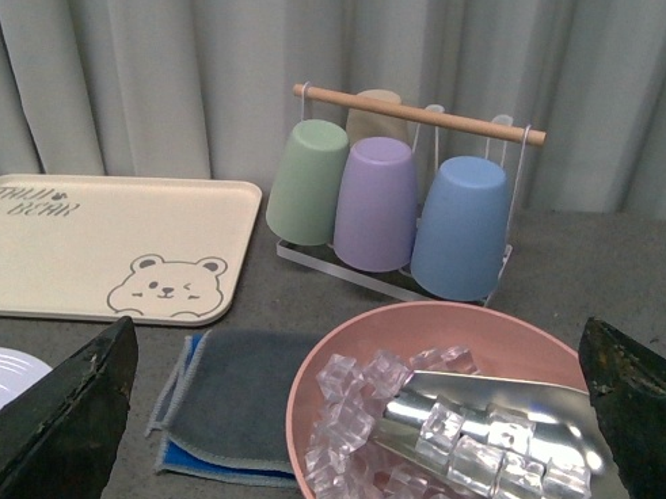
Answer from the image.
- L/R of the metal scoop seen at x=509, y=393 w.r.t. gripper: right
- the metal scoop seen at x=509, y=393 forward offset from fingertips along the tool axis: 147 mm
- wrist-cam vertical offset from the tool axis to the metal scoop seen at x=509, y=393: down 185 mm
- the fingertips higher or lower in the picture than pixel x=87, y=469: higher
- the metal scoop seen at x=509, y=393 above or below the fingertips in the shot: below
